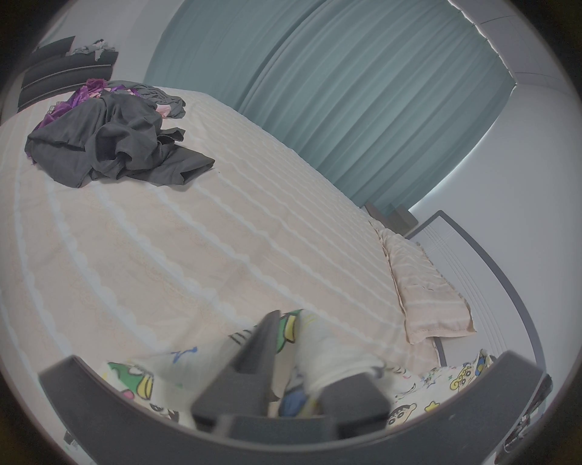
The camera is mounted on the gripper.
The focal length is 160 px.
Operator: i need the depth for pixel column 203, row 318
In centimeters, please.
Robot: 14.0 centimeters
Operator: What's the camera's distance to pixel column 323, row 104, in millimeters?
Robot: 980 millimeters
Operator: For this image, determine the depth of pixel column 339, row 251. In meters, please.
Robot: 0.432 meters
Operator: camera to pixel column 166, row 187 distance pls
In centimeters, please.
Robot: 21.9 centimeters
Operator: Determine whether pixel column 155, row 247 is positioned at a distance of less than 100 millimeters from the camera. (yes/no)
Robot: no
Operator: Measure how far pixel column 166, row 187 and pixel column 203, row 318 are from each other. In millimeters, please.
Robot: 220 millimeters
